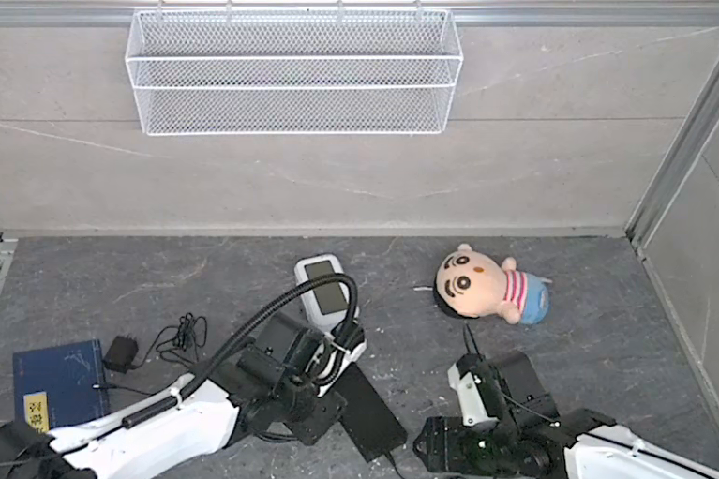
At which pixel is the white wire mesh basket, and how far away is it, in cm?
(378, 79), 90.4 cm
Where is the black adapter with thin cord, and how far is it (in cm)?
(181, 344), 107.3 cm
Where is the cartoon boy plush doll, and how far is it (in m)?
(471, 282), 1.054 m
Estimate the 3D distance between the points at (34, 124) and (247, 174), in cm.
35.5
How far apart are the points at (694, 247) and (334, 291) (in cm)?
60.9
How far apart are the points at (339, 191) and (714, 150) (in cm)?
60.2
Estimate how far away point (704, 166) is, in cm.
110.7
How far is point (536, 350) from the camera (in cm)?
108.0
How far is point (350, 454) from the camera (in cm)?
96.5
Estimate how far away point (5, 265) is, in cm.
121.5
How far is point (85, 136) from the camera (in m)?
1.10
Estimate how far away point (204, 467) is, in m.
0.95
